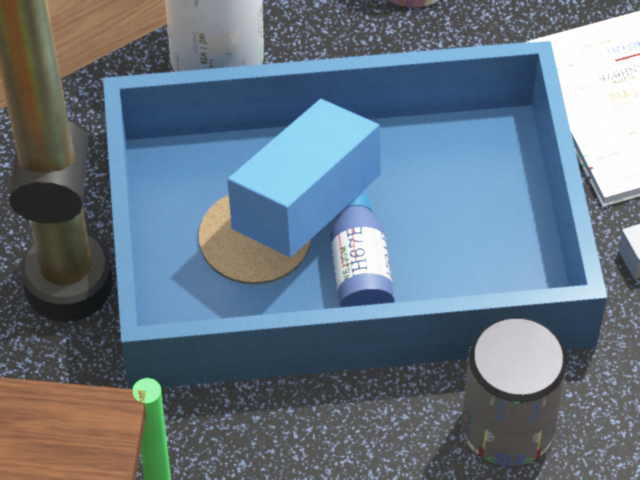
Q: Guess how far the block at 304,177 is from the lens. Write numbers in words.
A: six feet
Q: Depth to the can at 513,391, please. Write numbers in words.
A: five feet
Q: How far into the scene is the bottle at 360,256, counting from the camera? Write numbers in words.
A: six feet
